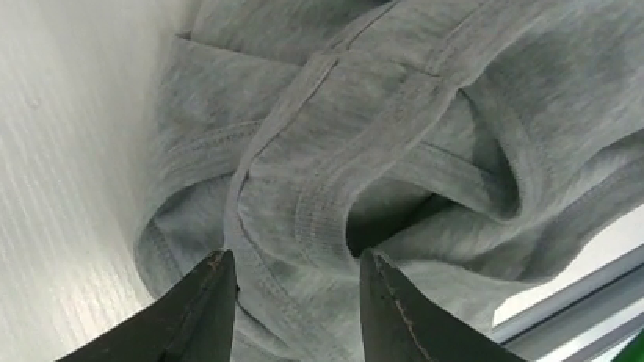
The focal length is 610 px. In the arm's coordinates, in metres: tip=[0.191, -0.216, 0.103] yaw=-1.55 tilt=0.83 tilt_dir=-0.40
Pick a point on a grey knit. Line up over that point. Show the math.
Grey knit: at (452, 55)
Going straight down, the gripper lands at: (247, 236)
Offset right in the image: about 0.054 m
Offset up in the image: about 0.052 m
Image right, in the arm's axes = (cos(yaw), sin(yaw)) = (cos(-1.55), sin(-1.55)) = (0.021, -1.000)
Image up, in the arm's axes = (-sin(yaw), cos(yaw)) = (1.000, 0.021)
Move = offset right * image right + offset up * image up = 0.054 * (0.021, -1.000) + 0.052 * (1.000, 0.021) = (0.053, -0.053) m
New position = tip + move = (0.191, -0.216) + (0.053, -0.053) = (0.244, -0.269) m
Distance to move = sqrt(0.053^2 + (-0.053)^2) = 0.075 m
Lined up before the move (within 0.02 m)? 0.075 >= 0.02, so no
